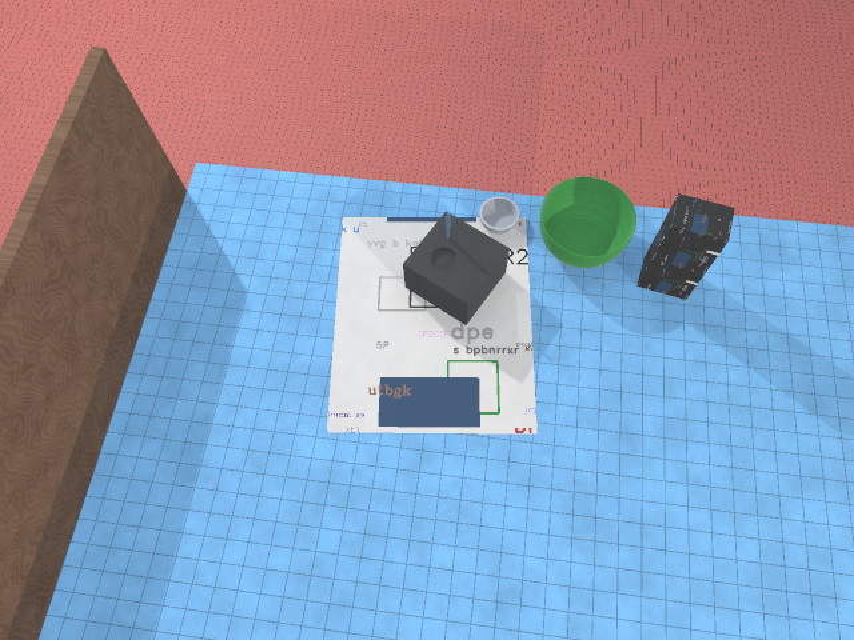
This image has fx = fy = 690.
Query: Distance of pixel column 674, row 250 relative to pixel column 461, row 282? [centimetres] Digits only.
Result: 29
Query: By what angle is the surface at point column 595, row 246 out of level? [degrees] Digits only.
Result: 0
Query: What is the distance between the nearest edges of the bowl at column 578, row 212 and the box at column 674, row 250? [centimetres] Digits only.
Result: 3
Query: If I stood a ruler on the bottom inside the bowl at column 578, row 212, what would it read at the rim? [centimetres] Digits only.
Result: 7
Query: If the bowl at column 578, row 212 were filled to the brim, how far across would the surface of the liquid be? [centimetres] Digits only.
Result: 14
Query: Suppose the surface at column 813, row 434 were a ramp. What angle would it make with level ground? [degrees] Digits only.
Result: 0
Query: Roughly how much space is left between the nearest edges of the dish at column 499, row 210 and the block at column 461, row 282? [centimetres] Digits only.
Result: 4
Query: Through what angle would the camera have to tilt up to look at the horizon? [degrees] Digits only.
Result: 65
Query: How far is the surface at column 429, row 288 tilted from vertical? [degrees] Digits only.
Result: 1
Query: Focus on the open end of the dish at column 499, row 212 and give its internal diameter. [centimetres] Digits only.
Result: 5
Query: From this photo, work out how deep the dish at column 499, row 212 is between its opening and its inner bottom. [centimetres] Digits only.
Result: 2
